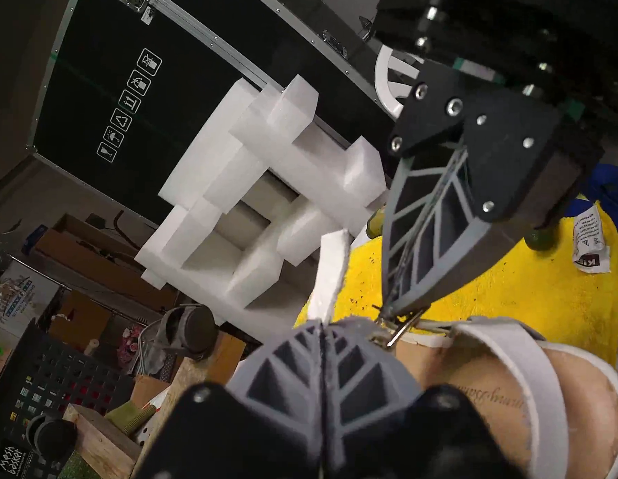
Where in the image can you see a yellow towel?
(507, 280)

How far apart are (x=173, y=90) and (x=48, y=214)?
2.267 m

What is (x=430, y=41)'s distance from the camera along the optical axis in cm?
7.8

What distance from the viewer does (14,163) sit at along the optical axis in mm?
2501

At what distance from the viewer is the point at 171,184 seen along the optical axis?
122.6cm

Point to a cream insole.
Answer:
(592,413)

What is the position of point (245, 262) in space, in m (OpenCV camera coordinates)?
(-0.227, 0.083, 1.211)

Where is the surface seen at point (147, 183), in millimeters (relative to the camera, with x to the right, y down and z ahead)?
(-654, -225, 1336)

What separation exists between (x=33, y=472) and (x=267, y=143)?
2.595 feet

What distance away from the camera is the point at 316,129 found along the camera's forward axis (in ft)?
3.178

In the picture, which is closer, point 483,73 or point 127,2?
point 483,73

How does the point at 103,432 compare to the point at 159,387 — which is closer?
the point at 103,432

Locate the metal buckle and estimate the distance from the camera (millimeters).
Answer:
(399, 327), 125 millimeters

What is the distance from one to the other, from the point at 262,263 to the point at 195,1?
31.74 inches

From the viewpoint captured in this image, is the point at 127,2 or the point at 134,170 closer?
the point at 127,2

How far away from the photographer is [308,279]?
53.90 inches

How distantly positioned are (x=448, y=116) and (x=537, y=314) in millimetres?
168

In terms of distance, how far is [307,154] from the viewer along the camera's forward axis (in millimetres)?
837

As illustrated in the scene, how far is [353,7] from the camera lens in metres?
2.495

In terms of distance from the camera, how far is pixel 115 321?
2.100m
